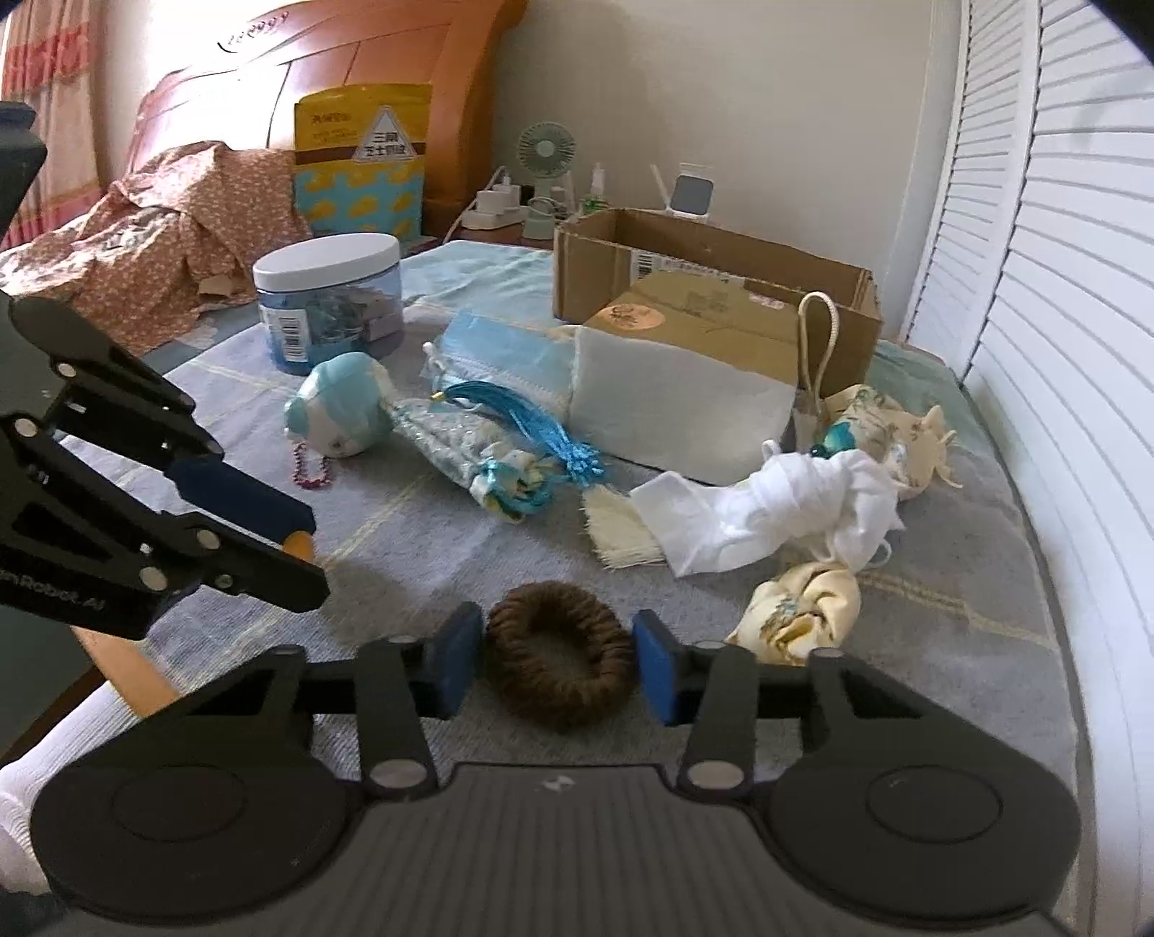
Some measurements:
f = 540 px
**Question:** Which would a lidar pulse from the camera bounce back from sooner: the white-lidded jar or the brown knitted scrunchie?
A: the white-lidded jar
B: the brown knitted scrunchie
**Answer:** B

**Question:** If the brown knitted scrunchie were put where the white-lidded jar is and the white-lidded jar where the brown knitted scrunchie is, would the white-lidded jar be moving toward the camera?
A: yes
B: no
**Answer:** A

**Question:** Is pulling the brown knitted scrunchie to the right in the photo a way to move it away from the white-lidded jar?
A: no
B: yes
**Answer:** B

**Question:** Drawing a vertical divider line midway between the white-lidded jar and the brown knitted scrunchie, which side of it is the white-lidded jar on, left or right?
A: right
B: left
**Answer:** B

**Question:** Pulling a blind down over this picture from the top, which disappears first: the white-lidded jar or the brown knitted scrunchie?
A: the brown knitted scrunchie
B: the white-lidded jar
**Answer:** B

